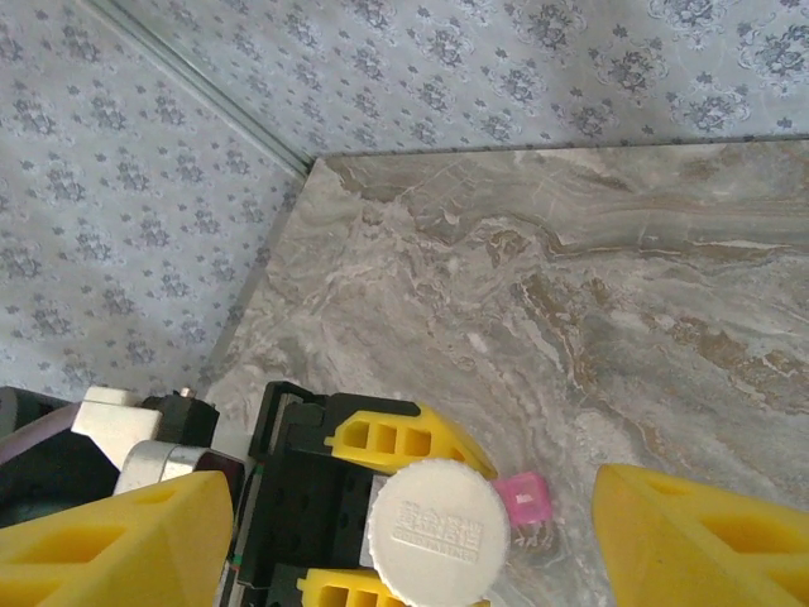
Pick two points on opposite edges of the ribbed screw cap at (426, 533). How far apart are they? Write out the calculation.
Actual size ≈ 4.0 cm
Edges: (368, 533), (510, 533)
Size in pixels = 510 − 368 = 142 px
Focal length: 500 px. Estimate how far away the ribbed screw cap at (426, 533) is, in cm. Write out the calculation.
Depth = focal length × actual size / size in pixels = 500 × 4.0 / 142 = 14.1 cm
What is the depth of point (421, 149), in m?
0.728
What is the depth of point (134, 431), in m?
0.158
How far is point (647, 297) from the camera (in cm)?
46.4
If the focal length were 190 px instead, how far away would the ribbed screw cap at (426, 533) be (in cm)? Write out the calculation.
Depth = focal length × actual size / size in pixels = 190 × 4.0 / 142 = 5.4 cm
